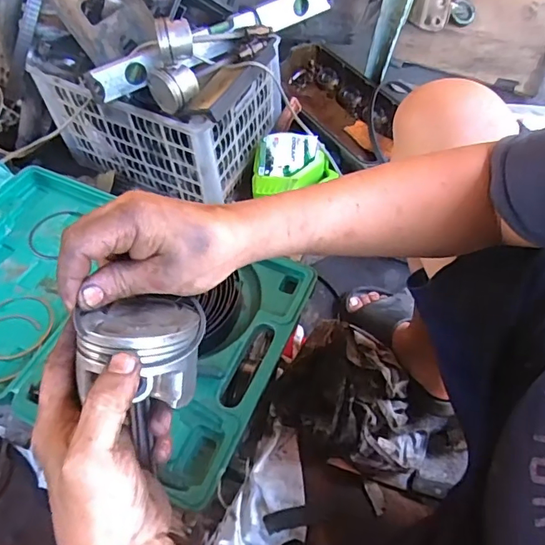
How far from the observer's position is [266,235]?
33.7 cm

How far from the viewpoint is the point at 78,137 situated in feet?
3.356

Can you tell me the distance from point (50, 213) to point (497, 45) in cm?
120.5

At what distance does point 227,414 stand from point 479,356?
0.780 feet

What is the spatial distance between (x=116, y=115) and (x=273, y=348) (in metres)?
0.606

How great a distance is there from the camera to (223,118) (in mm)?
854

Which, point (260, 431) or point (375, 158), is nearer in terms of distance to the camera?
point (260, 431)

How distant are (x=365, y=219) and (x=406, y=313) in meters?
0.507

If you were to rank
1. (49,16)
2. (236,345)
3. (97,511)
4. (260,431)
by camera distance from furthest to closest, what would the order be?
(49,16) > (260,431) > (236,345) > (97,511)

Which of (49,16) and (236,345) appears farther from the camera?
(49,16)

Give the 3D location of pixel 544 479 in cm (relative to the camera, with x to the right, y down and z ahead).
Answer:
(18.3, 13.7, 34.0)

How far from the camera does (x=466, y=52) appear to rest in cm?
123.0

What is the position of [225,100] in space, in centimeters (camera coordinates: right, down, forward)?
(-8.4, -30.2, 81.9)

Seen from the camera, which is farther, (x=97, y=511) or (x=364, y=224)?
(x=364, y=224)

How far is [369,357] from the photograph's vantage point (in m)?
0.746

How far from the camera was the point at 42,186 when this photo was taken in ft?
2.177

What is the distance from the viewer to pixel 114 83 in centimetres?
77.3

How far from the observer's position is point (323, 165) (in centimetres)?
101.6

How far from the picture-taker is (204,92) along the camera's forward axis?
79.7 centimetres

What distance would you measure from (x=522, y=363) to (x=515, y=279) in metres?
0.072

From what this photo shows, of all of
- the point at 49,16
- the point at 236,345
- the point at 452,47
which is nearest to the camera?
the point at 236,345

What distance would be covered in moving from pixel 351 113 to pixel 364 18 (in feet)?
0.898

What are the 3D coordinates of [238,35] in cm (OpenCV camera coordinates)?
(-6.0, -41.1, 79.5)
